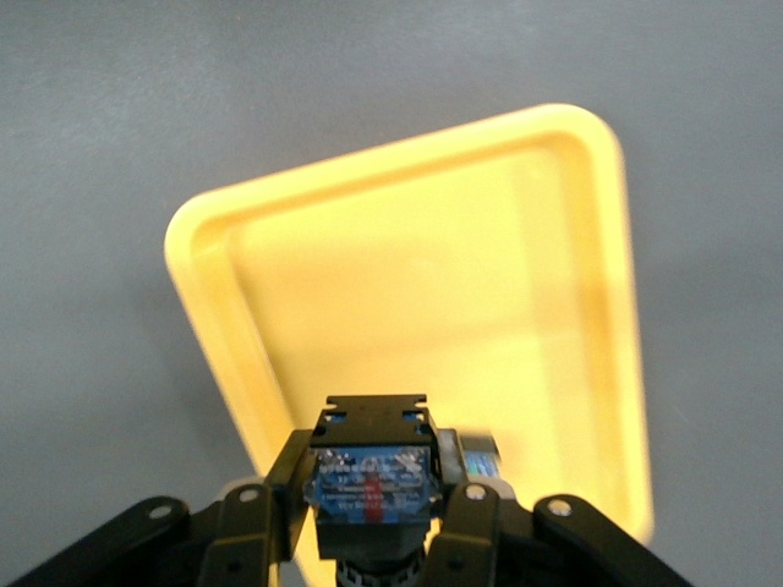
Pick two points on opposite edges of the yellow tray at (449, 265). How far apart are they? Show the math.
Actual span ≈ 27.0 cm
Opposite edges: (206, 356), (635, 319)
Span in the image = sqrt((635 - 206)^2 + (356 - 319)^2) = 431 px
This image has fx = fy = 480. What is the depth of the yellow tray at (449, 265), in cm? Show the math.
Distance from the camera = focal length * actual span / span in the image = 480 * 27.0 / 431 = 30.1 cm
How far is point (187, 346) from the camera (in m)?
0.328
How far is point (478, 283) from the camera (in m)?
0.308
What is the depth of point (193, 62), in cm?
26.7
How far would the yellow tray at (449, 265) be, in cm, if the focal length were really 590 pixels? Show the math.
Distance from the camera = focal length * actual span / span in the image = 590 * 27.0 / 431 = 37.0 cm
